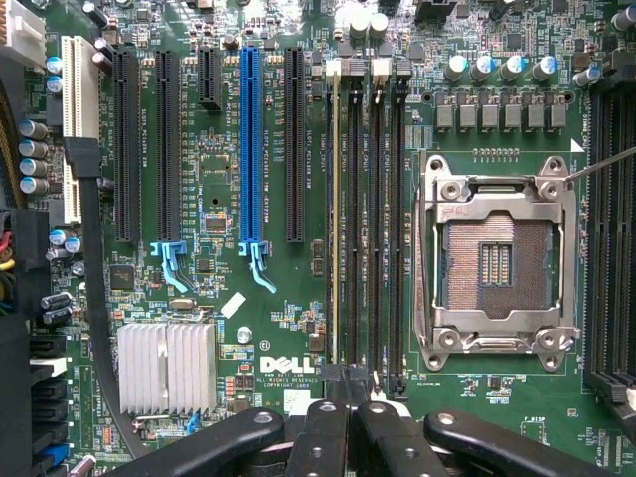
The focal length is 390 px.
1. What depth does the camera see the processor socket seen at x=494, y=260 at? A rough figure will do.
18 cm
2. How far is the motherboard seen at x=297, y=328 from where the picture was taken? A rough figure will do.
19 cm
3. Depth of point x=611, y=448 from the viewer? A rough figure will do.
19 cm
4. Looking at this photo, what's the depth of point x=607, y=314? A rough figure will do.
19 cm
5. Work out how far point x=214, y=103 is from the camera's viewpoint. A rough figure will do.
18 cm
6. Where along the depth axis is point x=189, y=347, counting from the camera? A rough figure will do.
18 cm
7. I'd like the distance from the camera to point x=148, y=321. A rough figure will do.
19 cm
